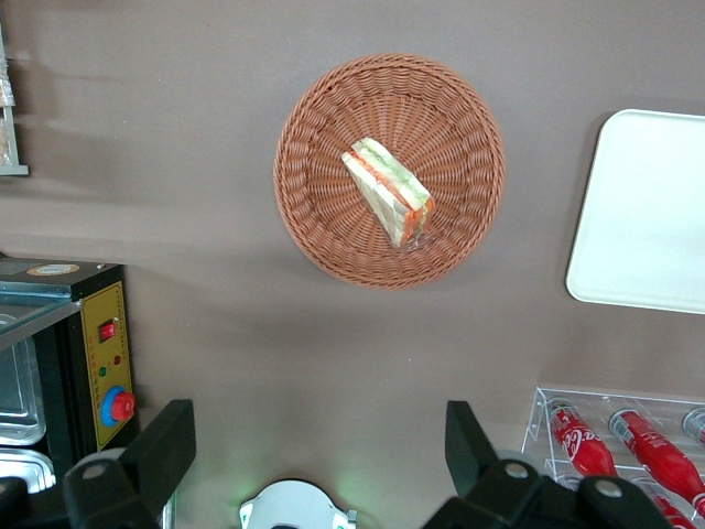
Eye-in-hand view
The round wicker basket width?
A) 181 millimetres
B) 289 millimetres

B)

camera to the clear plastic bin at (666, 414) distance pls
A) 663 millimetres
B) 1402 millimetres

A)

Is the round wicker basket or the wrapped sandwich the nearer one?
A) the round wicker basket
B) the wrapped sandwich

B)

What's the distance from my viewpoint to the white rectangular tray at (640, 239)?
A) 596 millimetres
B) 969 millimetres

A)

